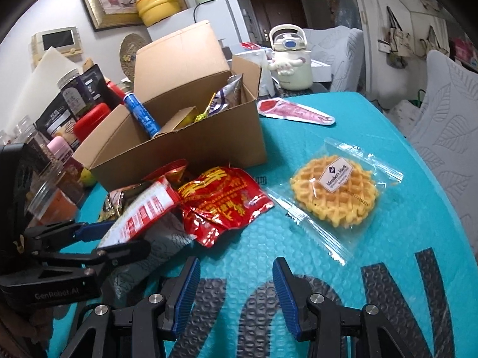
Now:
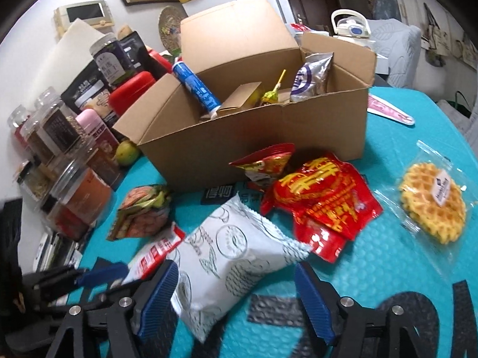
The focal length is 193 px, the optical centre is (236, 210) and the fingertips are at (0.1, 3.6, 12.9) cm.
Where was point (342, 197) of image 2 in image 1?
[227, 196]
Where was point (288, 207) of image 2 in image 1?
[181, 207]
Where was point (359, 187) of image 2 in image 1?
[250, 187]
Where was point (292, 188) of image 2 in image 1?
[183, 193]
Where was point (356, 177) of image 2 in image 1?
[247, 179]
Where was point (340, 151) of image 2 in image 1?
[243, 158]
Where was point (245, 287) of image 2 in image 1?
[152, 264]
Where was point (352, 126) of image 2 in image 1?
[250, 136]
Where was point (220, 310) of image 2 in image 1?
[132, 277]
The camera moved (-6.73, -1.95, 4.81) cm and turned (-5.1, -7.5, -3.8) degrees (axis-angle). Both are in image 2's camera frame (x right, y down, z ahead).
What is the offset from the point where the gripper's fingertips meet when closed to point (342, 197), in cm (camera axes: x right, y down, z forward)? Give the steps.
In image 1: (227, 196)
Lens distortion: too large to triangulate
Depth by eye ≈ 13.7 cm
Right of the camera ≈ 8.5 cm
Down from the camera ≈ -1.0 cm
From the fingertips = (right, down, depth) − fingertips = (8.5, -1.0, 13.7) − (0.1, 3.6, 12.9) = (8.4, -4.6, 0.8) cm
Between the fingers? no
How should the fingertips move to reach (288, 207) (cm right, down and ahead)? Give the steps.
In image 1: (181, 207)
Lens distortion: small
Without the rotation = (181, 207) rotated by (5.1, 7.5, 3.8) degrees = (208, 187)
Parallax in x = 208 − 288 = -80 px
Pixels from centre = 208 − 236 = -28 px
Depth = (focal length × move right − pixels from centre × move ahead) / parallax = (193 × (-6.73) − (-28) × 4.81) / (-80) = (-1298.89 − (-134.68)) / (-80) = -1164.21 / (-80) = 14.6 cm
Right of the camera ≈ 4.1 cm
Down from the camera ≈ -0.2 cm
From the fingertips = (right, down, depth) − fingertips = (4.1, -0.2, 14.6) − (0.1, 3.6, 12.9) = (4.0, -3.8, 1.7) cm
Between the fingers? no
